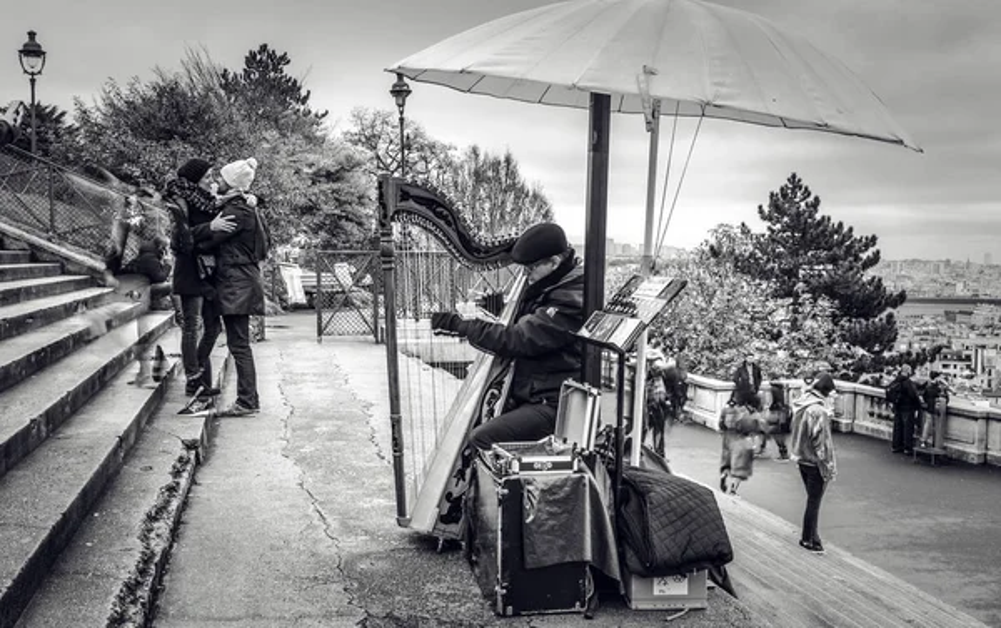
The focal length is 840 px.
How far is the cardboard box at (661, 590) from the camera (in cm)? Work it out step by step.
Edges: (625, 593), (707, 589)
Physical size ≈ 35.6 cm
Size in the image = √((707 - 625)² + (593 - 589)²) = 82 px
Distance from the camera = focal length × physical size / size in the image = 840 × 35.6 / 82 = 364.7 cm
